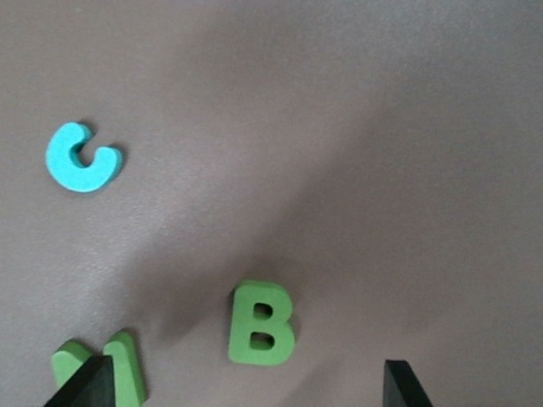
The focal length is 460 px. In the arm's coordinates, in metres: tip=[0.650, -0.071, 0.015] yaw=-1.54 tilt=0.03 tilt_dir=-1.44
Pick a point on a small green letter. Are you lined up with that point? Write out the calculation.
Small green letter: at (263, 338)
Where the gripper would land: (250, 367)
Error right in the picture ≈ 0.005 m
Error up in the picture ≈ 0.009 m
Picture right, in the arm's axes = (cos(yaw), sin(yaw)) = (cos(-1.54), sin(-1.54)) = (0.031, -1.000)
Picture up, in the arm's axes = (-sin(yaw), cos(yaw)) = (1.000, 0.031)
Move = error right × picture right + error up × picture up = 0.005 × (0.031, -1.000) + 0.009 × (1.000, 0.031) = (0.009, -0.005) m
New position = tip + move = (0.650, -0.071) + (0.009, -0.005) = (0.659, -0.076) m
Length of the move = √(0.009² + (-0.005)²) = 0.010 m
Lined up (within 0.02 m)? 0.010 < 0.02, so yes
